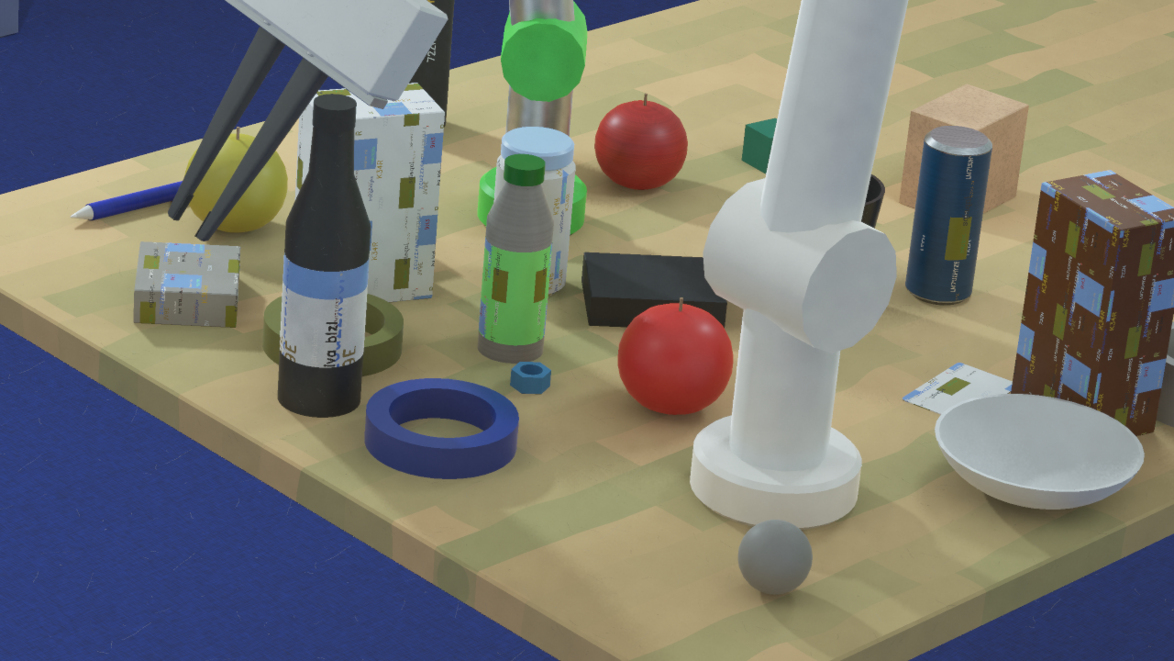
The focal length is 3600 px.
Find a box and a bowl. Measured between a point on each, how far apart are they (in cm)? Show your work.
Box: pixel (1099, 298), depth ≈ 258.6 cm
Bowl: pixel (1038, 450), depth ≈ 260.7 cm
Gap across the image ≈ 11.7 cm
Depth gap = 260.7 - 258.6 = 2.1 cm
Total distance = sqrt(gap across the image^2 + depth gap^2) = sqrt(11.7^2 + 2.1^2) = 11.9 cm
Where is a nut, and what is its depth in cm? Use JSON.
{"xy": [530, 377], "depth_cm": 263.0}
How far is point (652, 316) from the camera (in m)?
2.600
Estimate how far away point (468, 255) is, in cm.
284.5
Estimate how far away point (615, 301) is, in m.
2.740
